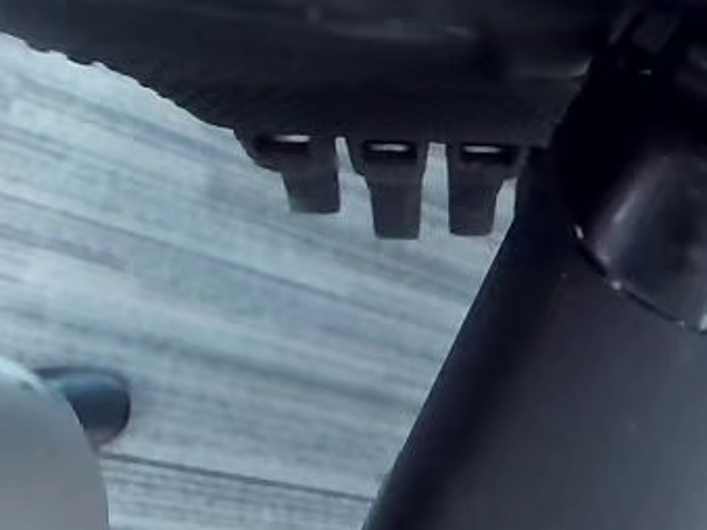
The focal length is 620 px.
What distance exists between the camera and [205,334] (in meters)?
0.612

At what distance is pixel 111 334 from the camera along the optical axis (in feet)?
1.951

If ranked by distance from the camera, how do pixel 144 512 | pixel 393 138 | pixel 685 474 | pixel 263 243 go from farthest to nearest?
pixel 263 243 → pixel 144 512 → pixel 393 138 → pixel 685 474

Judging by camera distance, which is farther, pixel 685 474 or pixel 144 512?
pixel 144 512

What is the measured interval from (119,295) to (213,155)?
0.155 metres

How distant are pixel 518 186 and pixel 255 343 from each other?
57.8 centimetres

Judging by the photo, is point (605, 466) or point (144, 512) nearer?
point (605, 466)

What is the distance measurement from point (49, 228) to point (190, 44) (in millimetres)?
590

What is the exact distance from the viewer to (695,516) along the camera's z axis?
4.6cm

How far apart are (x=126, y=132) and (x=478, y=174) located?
573 mm

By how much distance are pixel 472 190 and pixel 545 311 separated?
76 millimetres

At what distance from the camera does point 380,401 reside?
63.7 cm

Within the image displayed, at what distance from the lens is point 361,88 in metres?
0.066

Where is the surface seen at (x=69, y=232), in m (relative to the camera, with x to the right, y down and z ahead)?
(-0.235, -0.024, 0.604)

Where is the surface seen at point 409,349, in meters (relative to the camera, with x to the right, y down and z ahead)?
(0.058, 0.089, 0.654)

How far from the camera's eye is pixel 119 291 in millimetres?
603

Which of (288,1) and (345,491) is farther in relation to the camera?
(345,491)

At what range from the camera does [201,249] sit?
2.055 feet

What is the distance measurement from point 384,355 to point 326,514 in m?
0.164

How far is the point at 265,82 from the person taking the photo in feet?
0.220

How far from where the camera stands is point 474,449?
5.3 cm

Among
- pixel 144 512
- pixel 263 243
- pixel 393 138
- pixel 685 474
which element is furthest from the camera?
pixel 263 243

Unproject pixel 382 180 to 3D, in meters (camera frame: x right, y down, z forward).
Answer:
(0.006, -0.016, 0.125)
